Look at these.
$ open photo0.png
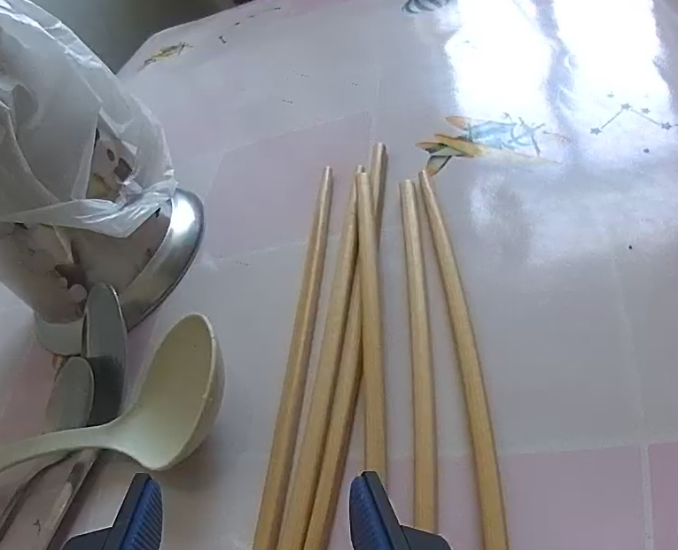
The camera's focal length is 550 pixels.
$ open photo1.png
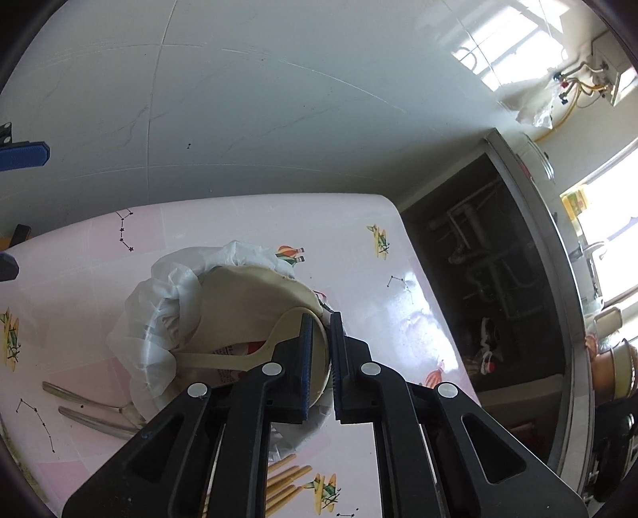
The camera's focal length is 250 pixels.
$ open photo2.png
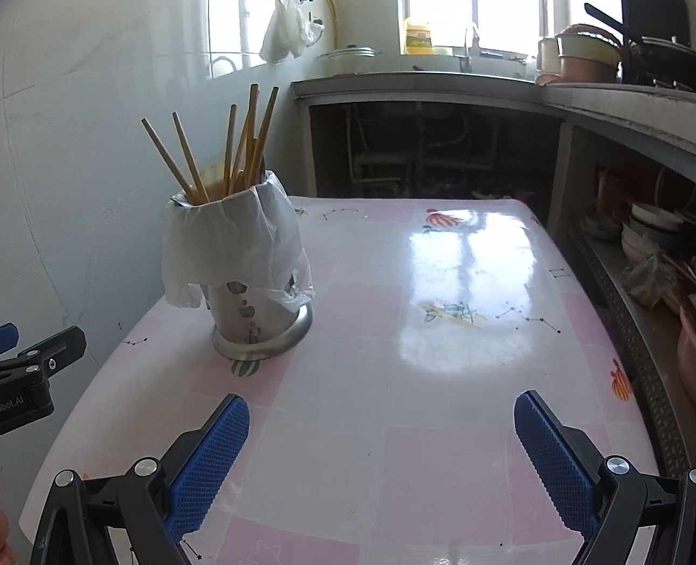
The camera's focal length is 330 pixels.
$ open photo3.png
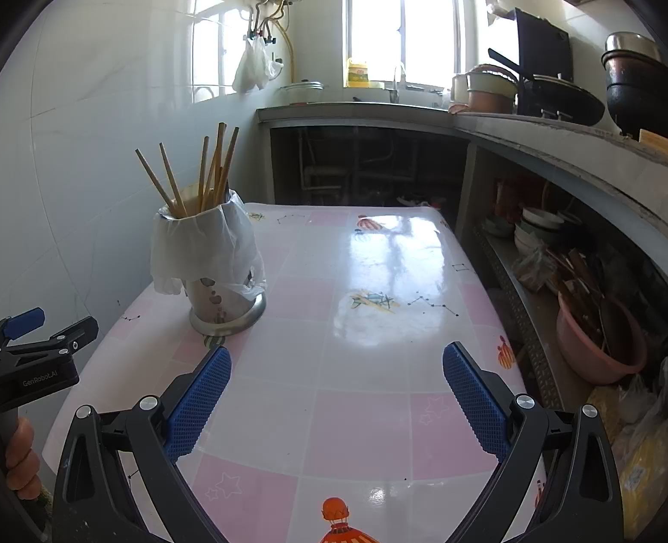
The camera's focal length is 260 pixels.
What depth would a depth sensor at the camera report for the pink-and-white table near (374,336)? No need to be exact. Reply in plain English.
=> Somewhere near 319 millimetres.
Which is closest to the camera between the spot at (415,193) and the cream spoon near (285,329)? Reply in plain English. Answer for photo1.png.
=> The cream spoon near (285,329), I think.
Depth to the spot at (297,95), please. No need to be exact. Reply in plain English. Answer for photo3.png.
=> Maybe 1286 millimetres.
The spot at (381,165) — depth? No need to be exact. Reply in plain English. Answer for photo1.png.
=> Roughly 807 millimetres.
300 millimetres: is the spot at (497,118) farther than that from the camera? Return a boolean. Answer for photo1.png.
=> True
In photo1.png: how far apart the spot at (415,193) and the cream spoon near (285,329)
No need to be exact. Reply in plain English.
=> Straight line: 1182 millimetres.
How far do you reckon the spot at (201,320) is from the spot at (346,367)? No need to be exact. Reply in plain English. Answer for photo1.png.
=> Roughly 71 millimetres.
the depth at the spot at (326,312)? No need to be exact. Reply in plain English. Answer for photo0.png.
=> Depth: 212 millimetres.
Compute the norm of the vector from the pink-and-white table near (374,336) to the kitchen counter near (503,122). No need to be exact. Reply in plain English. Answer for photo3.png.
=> Approximately 589 millimetres.
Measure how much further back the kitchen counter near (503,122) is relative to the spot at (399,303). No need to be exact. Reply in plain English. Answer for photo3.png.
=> I'd say 96 millimetres.
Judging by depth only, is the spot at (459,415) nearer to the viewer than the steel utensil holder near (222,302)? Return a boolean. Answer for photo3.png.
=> True
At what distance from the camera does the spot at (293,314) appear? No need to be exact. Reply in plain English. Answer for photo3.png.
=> Approximately 355 millimetres.
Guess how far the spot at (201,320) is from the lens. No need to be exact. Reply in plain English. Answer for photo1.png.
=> It's 104 millimetres away.
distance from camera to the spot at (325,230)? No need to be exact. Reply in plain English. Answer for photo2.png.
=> Around 571 millimetres.
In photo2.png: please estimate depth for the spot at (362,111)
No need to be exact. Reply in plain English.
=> Its depth is about 1558 millimetres.
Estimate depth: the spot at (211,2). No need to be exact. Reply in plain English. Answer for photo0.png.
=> It's 1198 millimetres away.
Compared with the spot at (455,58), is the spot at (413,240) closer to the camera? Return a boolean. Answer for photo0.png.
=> True
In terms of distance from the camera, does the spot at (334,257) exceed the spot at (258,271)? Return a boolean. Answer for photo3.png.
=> True
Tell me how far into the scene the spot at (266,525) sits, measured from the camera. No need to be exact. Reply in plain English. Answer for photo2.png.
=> About 179 millimetres.
